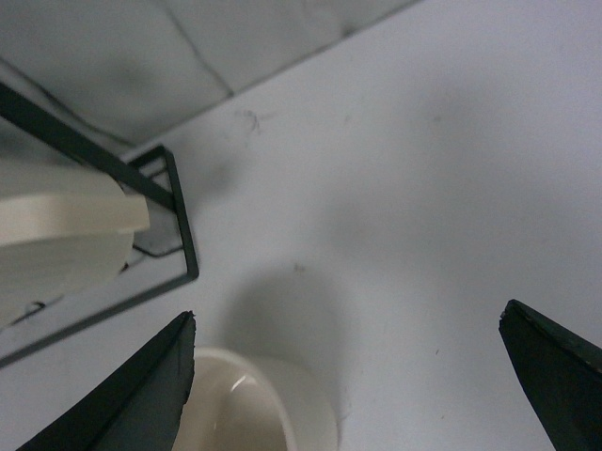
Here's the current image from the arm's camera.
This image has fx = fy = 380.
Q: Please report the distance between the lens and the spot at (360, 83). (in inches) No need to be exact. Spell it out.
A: twelve inches
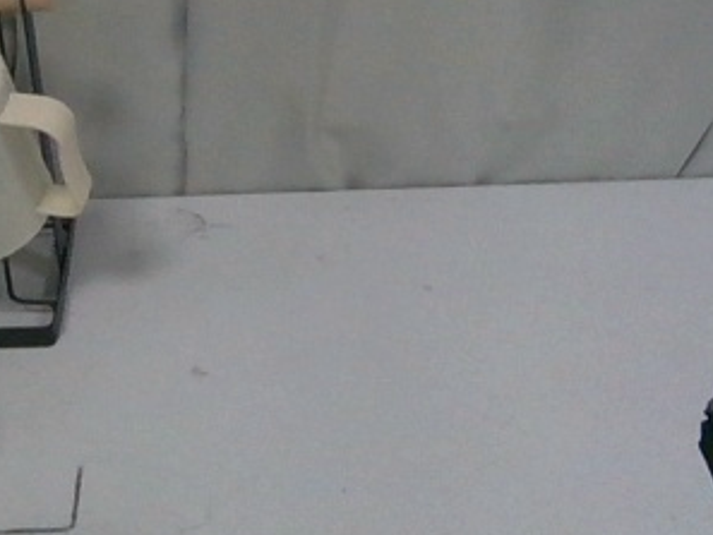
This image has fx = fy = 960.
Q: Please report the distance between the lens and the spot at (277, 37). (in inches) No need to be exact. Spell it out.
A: twenty-two inches
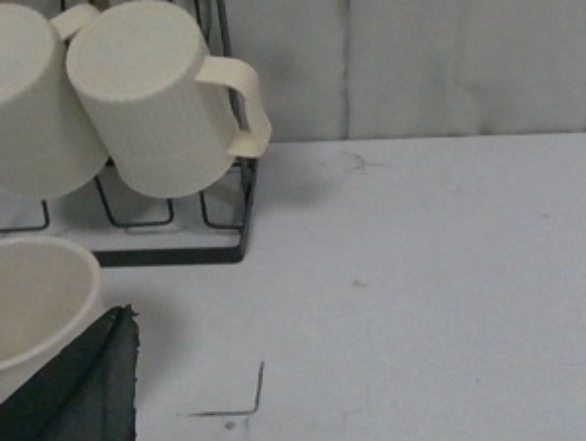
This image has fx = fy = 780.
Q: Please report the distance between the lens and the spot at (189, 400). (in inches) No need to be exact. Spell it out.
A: seventeen inches
